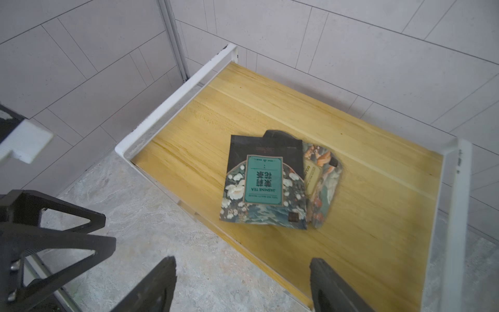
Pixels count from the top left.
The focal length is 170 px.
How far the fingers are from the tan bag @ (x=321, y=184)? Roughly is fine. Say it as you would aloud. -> one hundred twenty millimetres
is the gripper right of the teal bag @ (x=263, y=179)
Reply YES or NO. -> NO
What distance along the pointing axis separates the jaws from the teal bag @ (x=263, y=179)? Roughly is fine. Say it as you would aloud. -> eighty-eight millimetres
